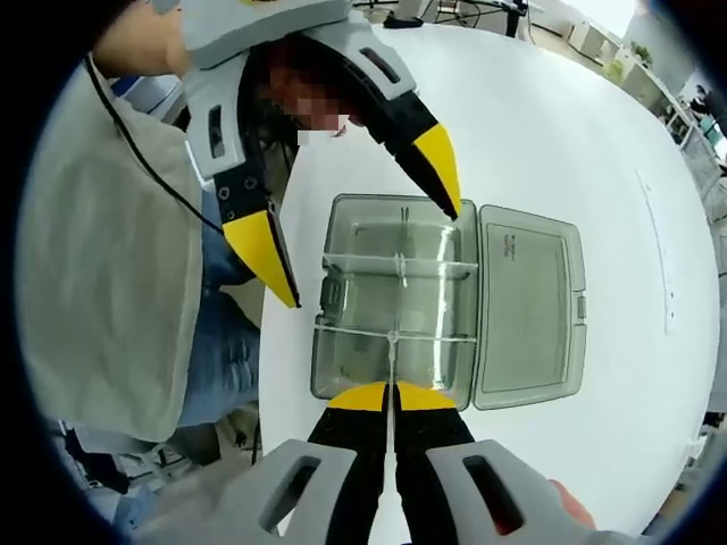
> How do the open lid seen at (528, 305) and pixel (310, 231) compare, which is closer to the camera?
From the camera's viewpoint, the closer of the open lid seen at (528, 305) and pixel (310, 231) is the open lid seen at (528, 305).
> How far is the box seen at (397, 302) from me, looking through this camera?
The depth at the box seen at (397, 302) is 212 mm.
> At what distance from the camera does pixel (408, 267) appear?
The z-distance from the camera to pixel (408, 267) is 195 mm.
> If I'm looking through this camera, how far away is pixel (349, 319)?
Pixel (349, 319) lies at roughly 213 mm from the camera.
